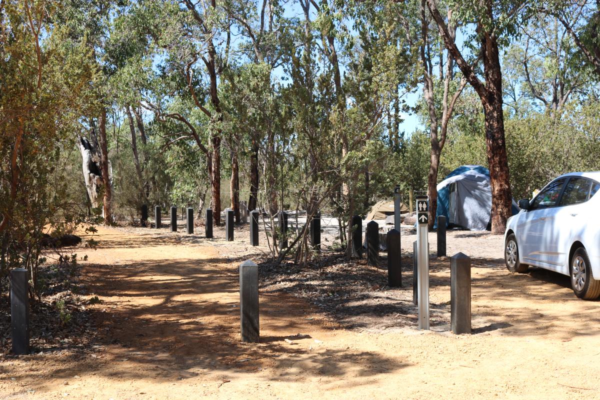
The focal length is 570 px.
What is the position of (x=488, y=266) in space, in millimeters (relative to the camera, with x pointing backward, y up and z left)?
(-11430, -1333, -3797)

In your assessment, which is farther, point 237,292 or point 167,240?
point 167,240

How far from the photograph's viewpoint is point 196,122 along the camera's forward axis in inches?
1289

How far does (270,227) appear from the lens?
39.2 feet

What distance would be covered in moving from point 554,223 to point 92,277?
817 cm

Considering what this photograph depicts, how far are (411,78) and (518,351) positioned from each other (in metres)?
6.05

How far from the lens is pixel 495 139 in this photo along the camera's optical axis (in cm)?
1730

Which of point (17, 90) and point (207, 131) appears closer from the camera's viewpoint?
point (17, 90)

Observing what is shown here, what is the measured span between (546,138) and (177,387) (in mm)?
26788

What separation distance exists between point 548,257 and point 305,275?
4.15 metres

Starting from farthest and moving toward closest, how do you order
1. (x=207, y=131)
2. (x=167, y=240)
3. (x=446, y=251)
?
1. (x=207, y=131)
2. (x=167, y=240)
3. (x=446, y=251)

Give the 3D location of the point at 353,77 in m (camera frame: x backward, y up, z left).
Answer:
(-10.83, 2.33, -1.02)

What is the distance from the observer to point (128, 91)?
20219 mm

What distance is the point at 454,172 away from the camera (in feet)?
77.5

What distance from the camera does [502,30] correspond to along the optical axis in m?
15.7

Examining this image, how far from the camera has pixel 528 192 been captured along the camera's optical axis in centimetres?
2608

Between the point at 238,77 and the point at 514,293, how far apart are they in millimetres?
7602

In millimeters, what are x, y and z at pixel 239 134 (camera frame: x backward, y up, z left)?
(-12328, 1416, 1307)

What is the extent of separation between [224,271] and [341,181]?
3.18 meters

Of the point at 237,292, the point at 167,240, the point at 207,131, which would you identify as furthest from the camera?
the point at 207,131

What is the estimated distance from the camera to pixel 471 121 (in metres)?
26.4

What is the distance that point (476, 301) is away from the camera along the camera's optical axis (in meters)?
8.23

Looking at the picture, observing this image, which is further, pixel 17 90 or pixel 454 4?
pixel 454 4
